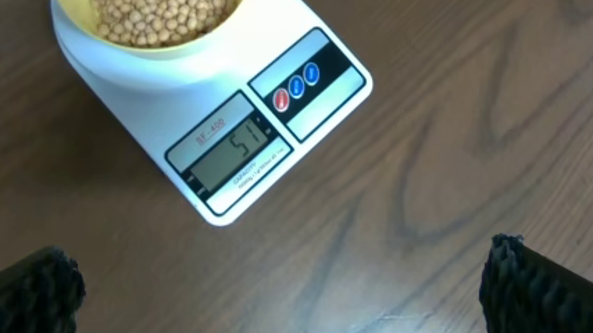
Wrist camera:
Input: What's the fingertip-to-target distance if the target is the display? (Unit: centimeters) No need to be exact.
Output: Approximately 21 cm
